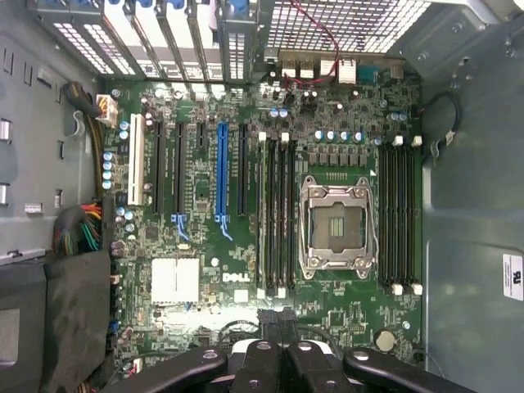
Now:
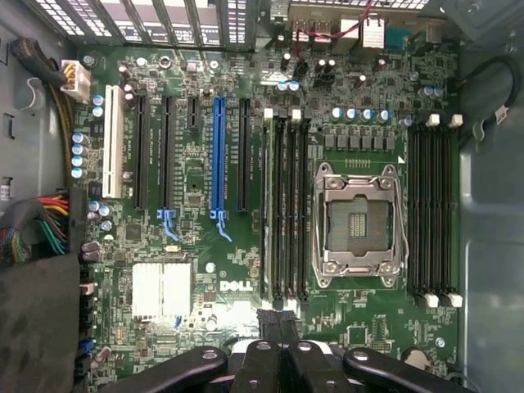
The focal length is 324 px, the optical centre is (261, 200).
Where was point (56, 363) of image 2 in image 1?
[94, 335]
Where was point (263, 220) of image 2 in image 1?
[258, 223]
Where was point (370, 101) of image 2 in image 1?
[347, 125]
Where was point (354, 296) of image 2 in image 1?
[334, 286]
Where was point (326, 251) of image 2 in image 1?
[310, 249]
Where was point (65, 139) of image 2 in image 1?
[96, 157]
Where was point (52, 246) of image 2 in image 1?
[89, 243]
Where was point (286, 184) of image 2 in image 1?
[277, 193]
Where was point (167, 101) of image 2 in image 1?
[180, 126]
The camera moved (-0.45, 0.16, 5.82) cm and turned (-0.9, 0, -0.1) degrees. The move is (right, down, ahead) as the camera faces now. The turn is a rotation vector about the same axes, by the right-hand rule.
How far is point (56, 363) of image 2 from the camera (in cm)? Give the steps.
Same point in image 1: (94, 335)
Lens distortion: small
Without the rotation = (94, 335) rotated by (0.9, 0, 0.1) degrees = (95, 329)
Shift in x = 95 - 56 = 39 px
Pixels from centre = 95 - 261 = -166 px
Depth = (focal length * move right - pixels from centre * move ahead) / shift = (324 * (-0.45) - (-166) * 5.82) / 39 = (-145.8 - (-966.12)) / 39 = 820.32 / 39 = 21.0 cm
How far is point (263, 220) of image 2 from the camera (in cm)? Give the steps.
Same point in image 1: (258, 223)
Lens distortion: small
Without the rotation = (258, 223) rotated by (0.9, 0, 0.1) degrees = (258, 218)
Shift in x = 258 - 263 = -5 px, too small to triangulate
Depth: about 26.8 cm
